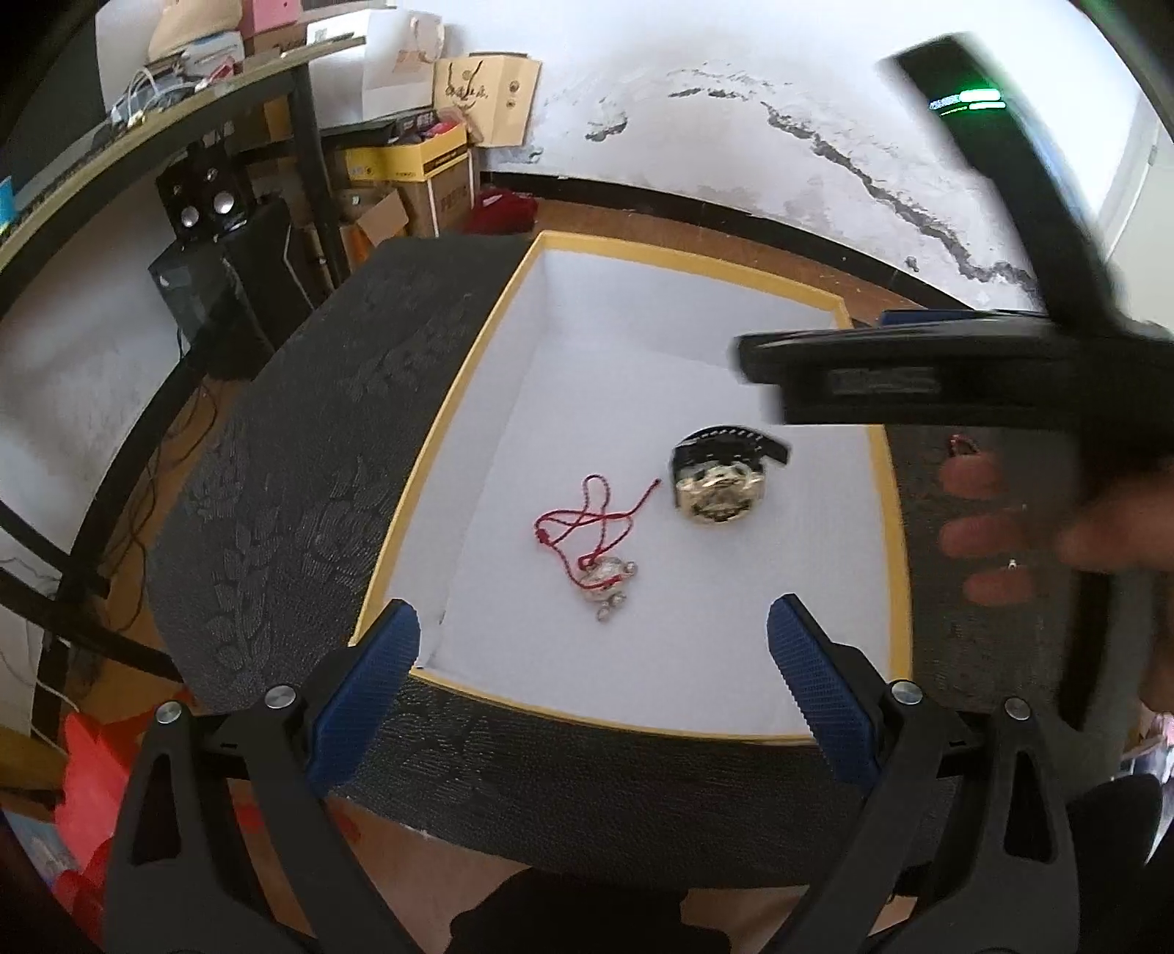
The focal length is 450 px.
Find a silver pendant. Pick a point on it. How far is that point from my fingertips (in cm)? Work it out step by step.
Where the fingertips would meet: at (587, 593), depth ≈ 13.1 cm
Silver pendant: at (609, 597), depth ≈ 27.3 cm
Forward = object depth − fingertip depth = 27.3 − 13.1 = 14.2 cm
Right of the fingertips ≈ 1.3 cm
Down from the fingertips ≈ 4.0 cm
Straight-line distance = √(forward² + right² + down²) = √(14.2² + 1.3² + 4.0²) = 14.8 cm
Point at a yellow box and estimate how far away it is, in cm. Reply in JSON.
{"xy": [373, 164], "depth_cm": 92.6}
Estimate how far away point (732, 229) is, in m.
1.41
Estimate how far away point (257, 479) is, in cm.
29.8
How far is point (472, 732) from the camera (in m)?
0.22
